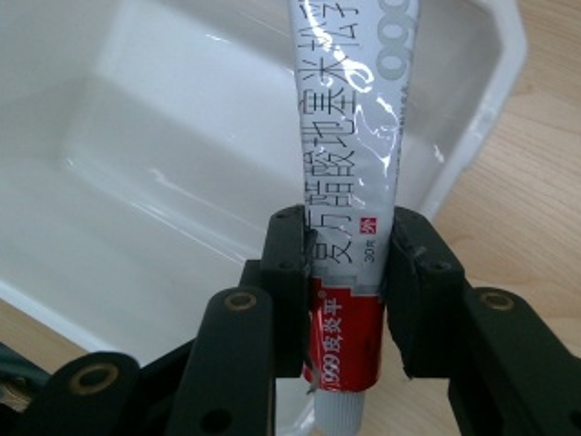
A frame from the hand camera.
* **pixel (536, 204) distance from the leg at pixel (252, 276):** not in this picture
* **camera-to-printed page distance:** not visible
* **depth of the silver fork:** not visible
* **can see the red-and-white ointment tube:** yes
